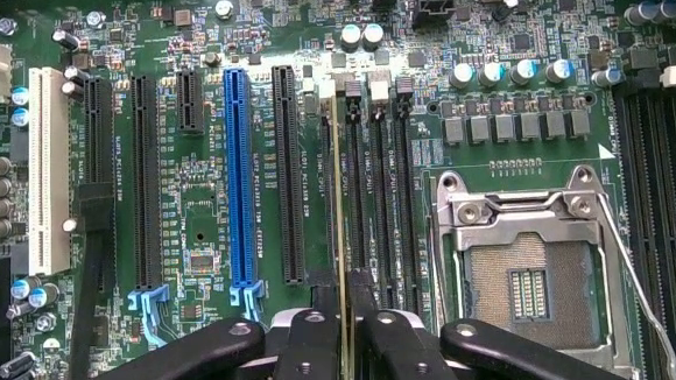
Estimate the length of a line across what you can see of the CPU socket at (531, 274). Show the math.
True span ≈ 7.7 cm
Endpoints: (432, 279), (621, 271)
Apparent span = sqrt((621 - 432)^2 + (279 - 271)^2) = 189 px
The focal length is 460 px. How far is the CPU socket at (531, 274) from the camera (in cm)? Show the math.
Depth = focal length * true span / apparent span = 460 * 7.7 / 189 = 18.7 cm
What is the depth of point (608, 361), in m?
0.181
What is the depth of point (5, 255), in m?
0.199
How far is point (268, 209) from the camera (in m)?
0.197
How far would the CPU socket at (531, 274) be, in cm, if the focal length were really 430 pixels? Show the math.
Depth = focal length * true span / apparent span = 430 * 7.7 / 189 = 17.5 cm
